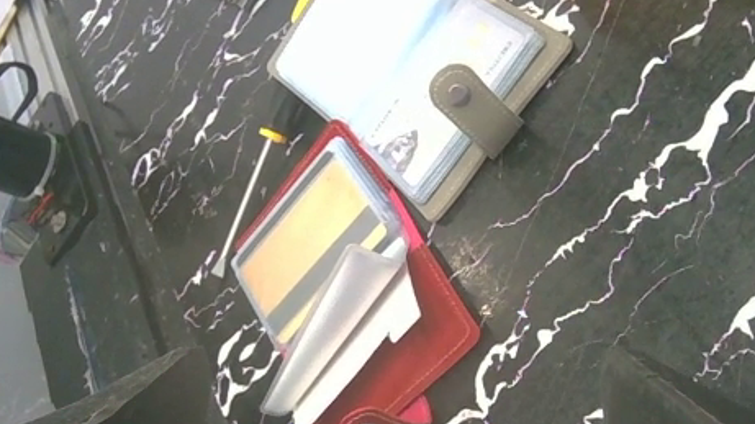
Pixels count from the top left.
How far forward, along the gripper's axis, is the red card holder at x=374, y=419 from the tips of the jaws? about 2.3in
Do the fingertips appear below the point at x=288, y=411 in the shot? no
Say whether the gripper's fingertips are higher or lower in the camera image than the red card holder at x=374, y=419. higher
